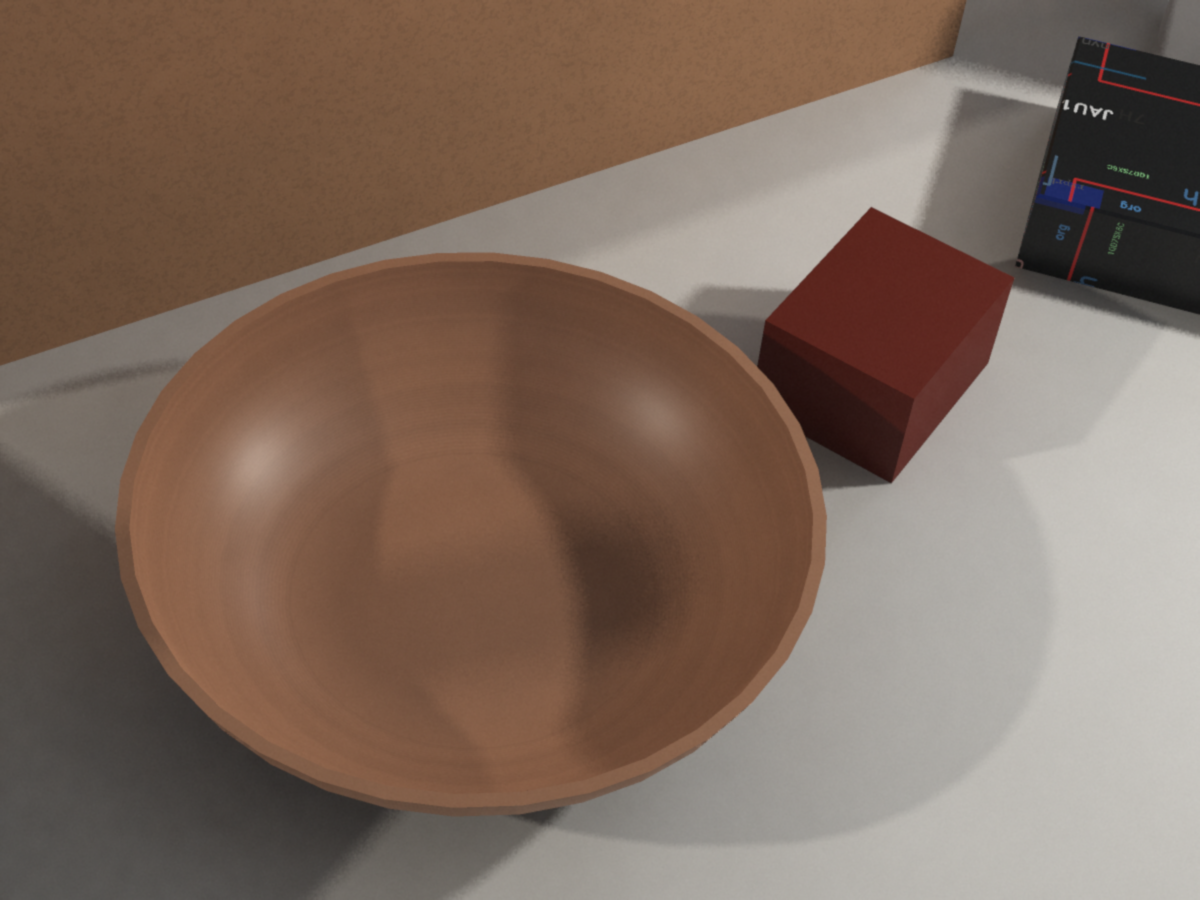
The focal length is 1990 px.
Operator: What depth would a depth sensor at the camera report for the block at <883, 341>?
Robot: It's 0.480 m away.
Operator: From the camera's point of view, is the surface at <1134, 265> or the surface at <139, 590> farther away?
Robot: The surface at <1134, 265> sits farther back.
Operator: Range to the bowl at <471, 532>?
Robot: That's 0.469 m.
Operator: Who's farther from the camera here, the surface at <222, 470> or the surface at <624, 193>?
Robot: The surface at <624, 193> is deeper.
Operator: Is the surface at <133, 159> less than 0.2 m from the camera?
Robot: no
